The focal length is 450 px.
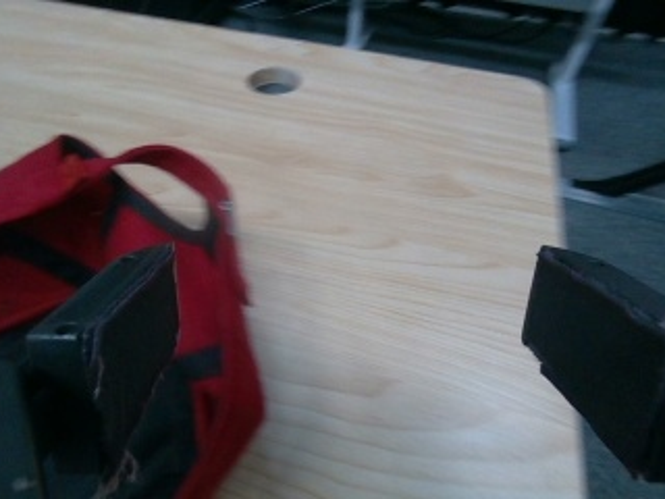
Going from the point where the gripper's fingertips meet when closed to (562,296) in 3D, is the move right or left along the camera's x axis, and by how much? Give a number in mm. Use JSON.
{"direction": "right", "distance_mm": 41}

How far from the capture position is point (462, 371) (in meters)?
0.245

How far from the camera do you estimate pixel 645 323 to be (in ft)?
0.226

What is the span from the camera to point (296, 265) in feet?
0.927

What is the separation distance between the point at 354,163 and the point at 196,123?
0.452 feet

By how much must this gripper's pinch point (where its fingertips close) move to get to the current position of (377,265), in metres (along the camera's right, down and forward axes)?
(0.025, 0.003, 0.174)

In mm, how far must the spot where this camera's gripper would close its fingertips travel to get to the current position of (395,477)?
139

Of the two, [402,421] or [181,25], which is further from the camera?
[181,25]

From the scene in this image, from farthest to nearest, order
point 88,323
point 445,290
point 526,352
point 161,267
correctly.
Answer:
point 445,290 > point 526,352 > point 161,267 > point 88,323

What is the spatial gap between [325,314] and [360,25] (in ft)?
5.321

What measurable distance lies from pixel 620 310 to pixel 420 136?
323mm

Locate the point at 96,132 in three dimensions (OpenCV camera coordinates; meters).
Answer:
(-0.193, -0.096, 0.357)

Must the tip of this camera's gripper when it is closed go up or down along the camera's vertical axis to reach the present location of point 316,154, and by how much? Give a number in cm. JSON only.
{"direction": "up", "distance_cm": 8.1}

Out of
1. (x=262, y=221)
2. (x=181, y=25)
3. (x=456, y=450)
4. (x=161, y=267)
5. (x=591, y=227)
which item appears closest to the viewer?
(x=161, y=267)

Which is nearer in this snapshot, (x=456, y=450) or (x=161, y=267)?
(x=161, y=267)

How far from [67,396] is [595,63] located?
2090 millimetres

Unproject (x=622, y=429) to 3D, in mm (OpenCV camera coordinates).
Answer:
(46, 28, 74)

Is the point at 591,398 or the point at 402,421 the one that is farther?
the point at 402,421

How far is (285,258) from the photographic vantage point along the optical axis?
0.936 feet

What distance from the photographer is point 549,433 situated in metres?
0.227

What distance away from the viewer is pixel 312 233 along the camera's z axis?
0.301m

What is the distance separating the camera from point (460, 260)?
29.4 cm

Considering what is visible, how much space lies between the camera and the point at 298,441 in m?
0.214

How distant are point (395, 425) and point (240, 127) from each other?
0.262m

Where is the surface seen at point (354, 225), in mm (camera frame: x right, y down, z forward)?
(14, -16, 308)

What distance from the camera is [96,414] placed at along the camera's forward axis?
2.46 inches

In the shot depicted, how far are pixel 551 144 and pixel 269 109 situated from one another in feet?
0.783
